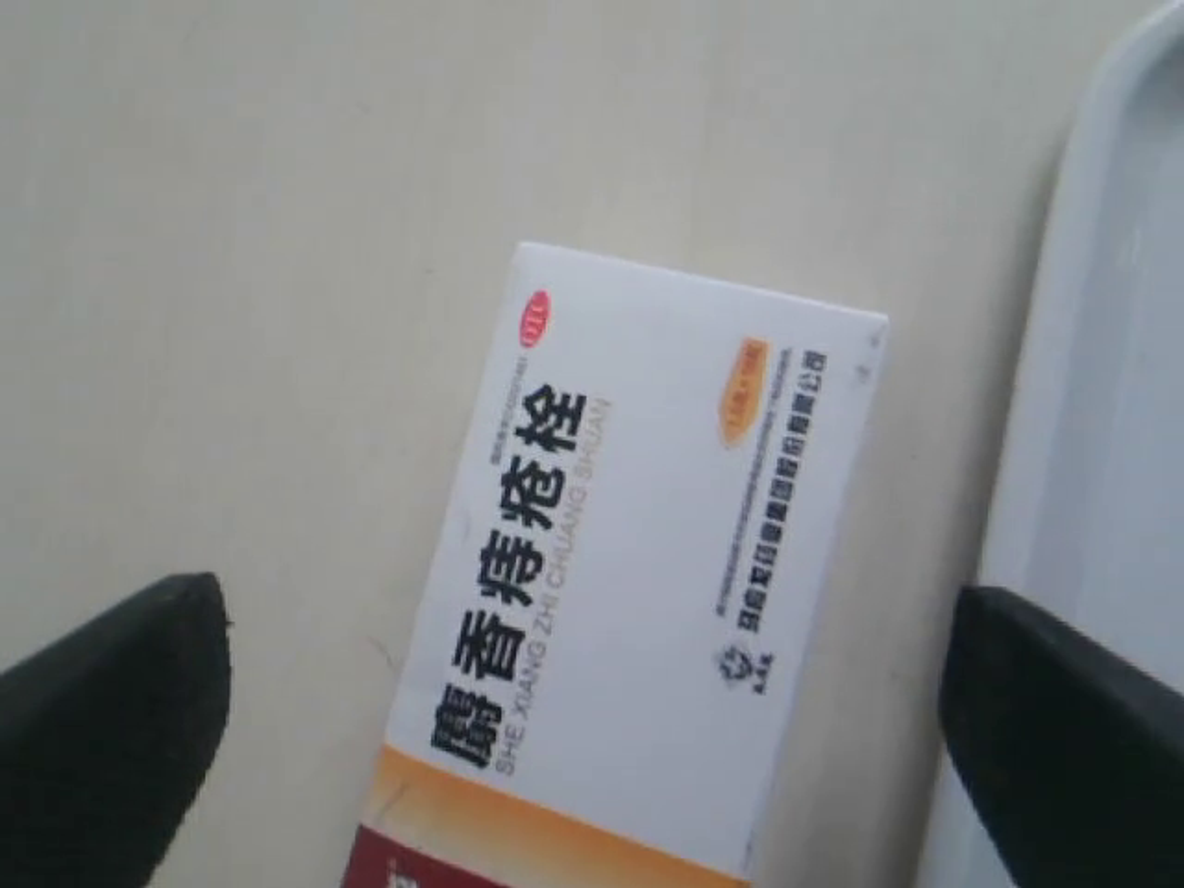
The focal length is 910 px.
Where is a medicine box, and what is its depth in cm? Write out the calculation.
Pixel: (629, 613)
Edge pixels: (435, 556), (805, 650)
Apparent size = sqrt((805 - 435)**2 + (650 - 556)**2) = 382 px
Real size ~ 5.4 cm
Depth = focal length * real size / apparent size = 910 * 5.4 / 382 = 12.9 cm
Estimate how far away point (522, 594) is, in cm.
13.2
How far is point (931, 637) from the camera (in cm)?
15.3
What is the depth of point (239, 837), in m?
0.18
